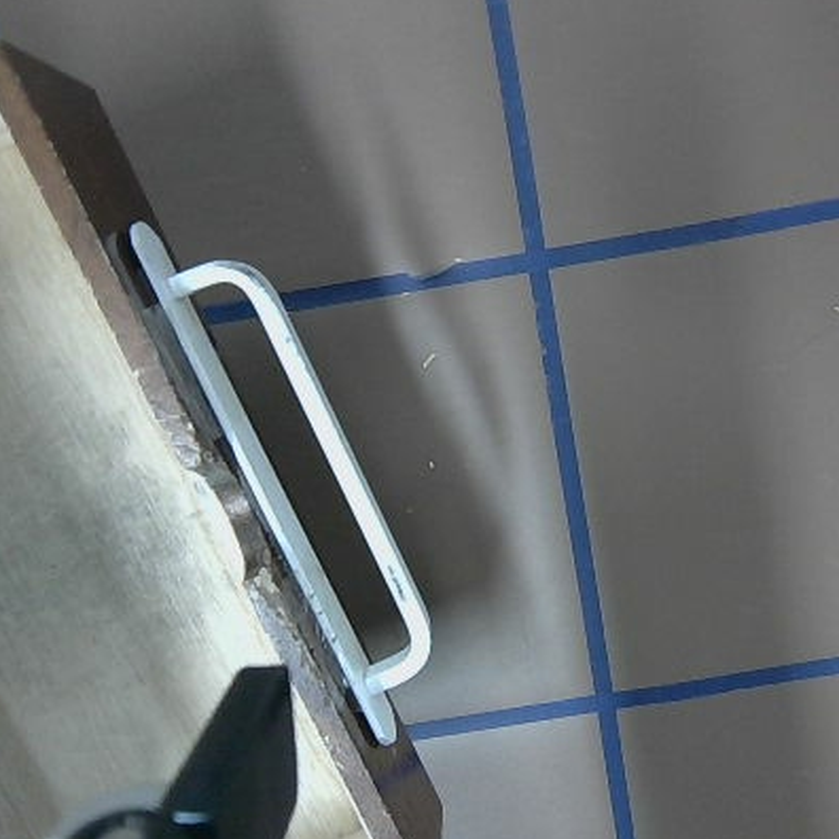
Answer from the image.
Tell me if the handle at pixel (174,287) is further right than the fingers. Reply YES or NO.

NO

In the wrist camera, up or down from the end effector centerline, how far is the handle at pixel (174,287)?

5.3 cm up

Is the handle at pixel (174,287) still farther away than 28 cm along the line the tool tip is pointing? Reply YES or NO.

NO

